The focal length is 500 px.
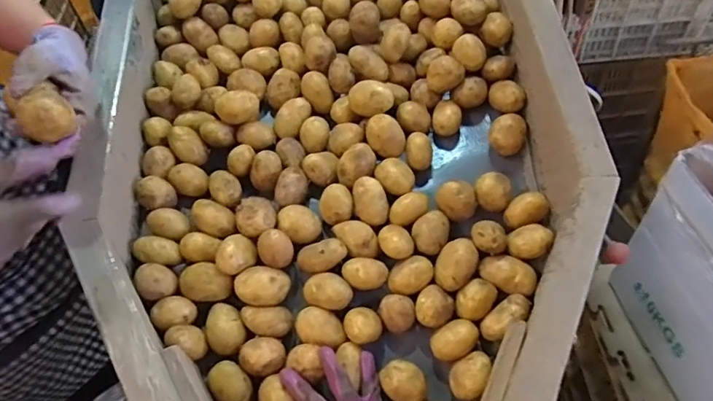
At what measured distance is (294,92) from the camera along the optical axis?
0.711m

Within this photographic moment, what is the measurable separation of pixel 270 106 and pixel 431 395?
44.1 centimetres

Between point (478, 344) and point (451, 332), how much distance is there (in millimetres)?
43

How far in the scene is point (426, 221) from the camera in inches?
23.70

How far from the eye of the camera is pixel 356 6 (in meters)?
0.729

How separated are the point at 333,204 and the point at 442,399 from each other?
0.257 m

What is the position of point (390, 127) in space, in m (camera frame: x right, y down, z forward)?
(0.042, -0.092, 0.630)

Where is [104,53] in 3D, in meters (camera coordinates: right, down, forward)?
(-0.322, -0.188, 0.645)

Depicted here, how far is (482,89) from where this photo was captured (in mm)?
668

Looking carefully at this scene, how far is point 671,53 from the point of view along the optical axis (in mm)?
1271

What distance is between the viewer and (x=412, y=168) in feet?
2.144

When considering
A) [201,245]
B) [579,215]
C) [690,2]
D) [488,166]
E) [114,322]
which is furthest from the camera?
[690,2]

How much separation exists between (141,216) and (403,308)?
329mm

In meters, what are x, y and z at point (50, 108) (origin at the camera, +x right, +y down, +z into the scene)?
(-0.282, -0.084, 0.465)

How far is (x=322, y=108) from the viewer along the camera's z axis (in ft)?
2.296

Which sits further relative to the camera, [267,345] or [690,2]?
[690,2]

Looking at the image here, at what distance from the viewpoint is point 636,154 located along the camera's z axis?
1.570 metres

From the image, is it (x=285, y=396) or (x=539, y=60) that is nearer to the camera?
(x=285, y=396)

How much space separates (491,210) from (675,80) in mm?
844

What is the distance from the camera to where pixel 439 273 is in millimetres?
588

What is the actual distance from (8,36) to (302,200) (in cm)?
42.3

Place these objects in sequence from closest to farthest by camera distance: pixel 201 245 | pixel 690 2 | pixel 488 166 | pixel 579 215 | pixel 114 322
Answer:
1. pixel 114 322
2. pixel 579 215
3. pixel 201 245
4. pixel 488 166
5. pixel 690 2
